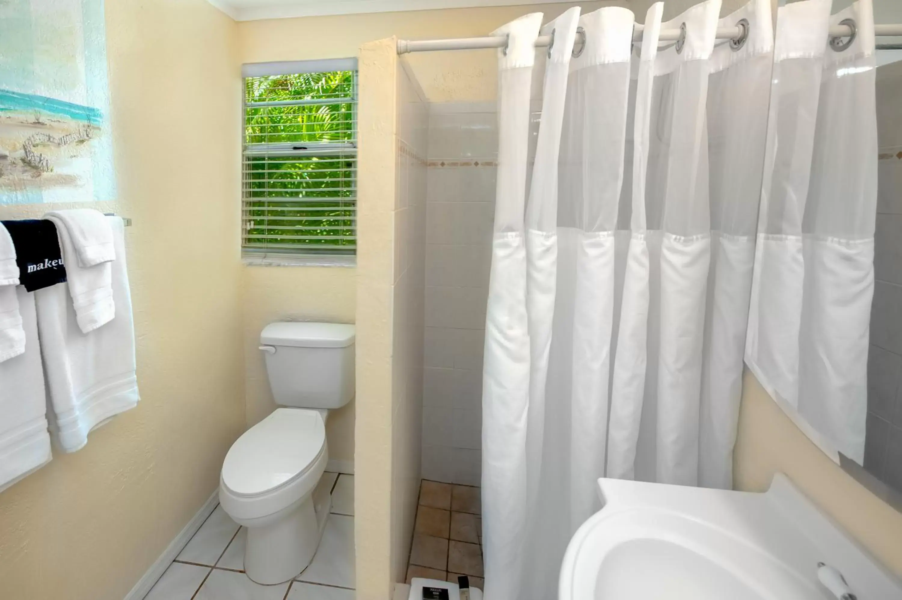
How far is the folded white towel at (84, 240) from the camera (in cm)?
121.6
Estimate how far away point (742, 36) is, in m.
0.94
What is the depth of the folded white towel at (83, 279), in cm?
121.5
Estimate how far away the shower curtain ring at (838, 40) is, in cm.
74.4
